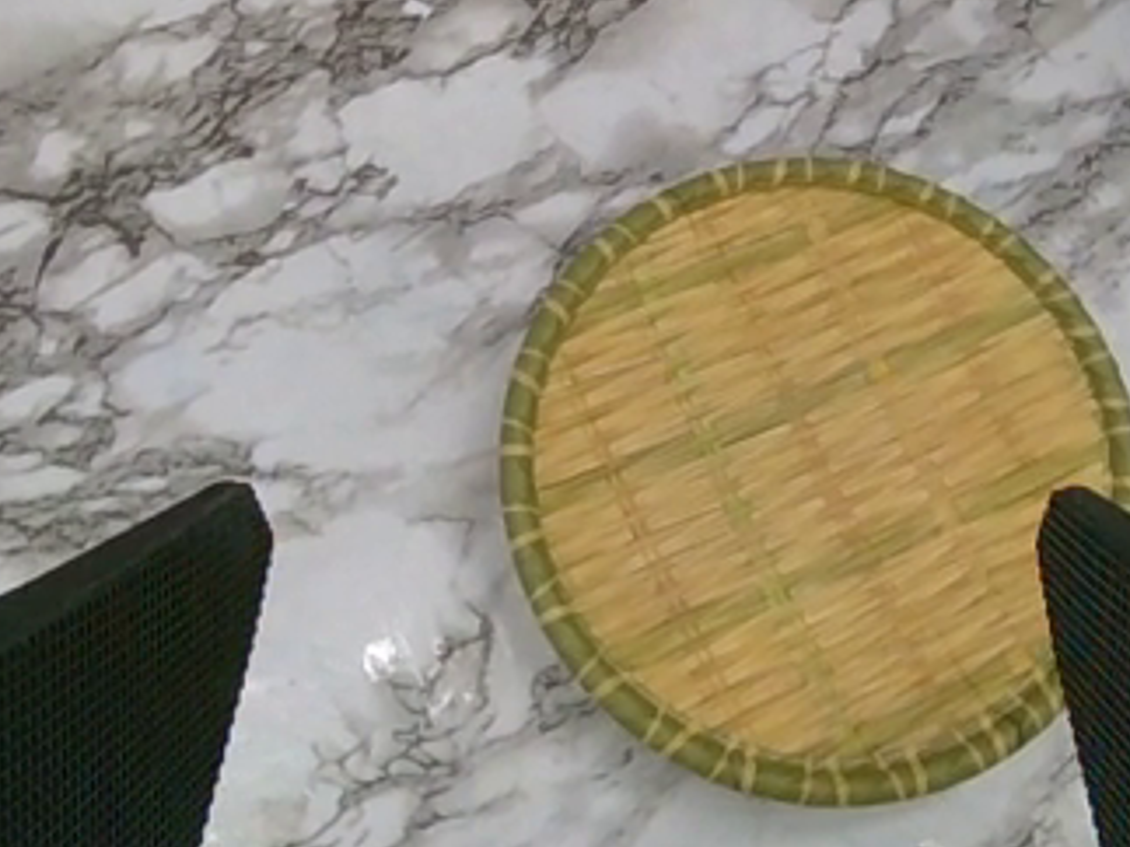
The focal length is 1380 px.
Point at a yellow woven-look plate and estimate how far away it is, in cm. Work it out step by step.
Pixel: (806, 400)
Endpoints: (693, 767), (927, 186)
Span in the image = √((927 - 693)² + (767 - 186)²) = 626 px
Physical span ≈ 17.5 cm
Distance from the camera = focal length · physical span / span in the image = 1380 · 17.5 / 626 = 38.6 cm
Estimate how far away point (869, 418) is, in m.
0.39
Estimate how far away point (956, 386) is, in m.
0.39
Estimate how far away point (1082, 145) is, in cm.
43.9
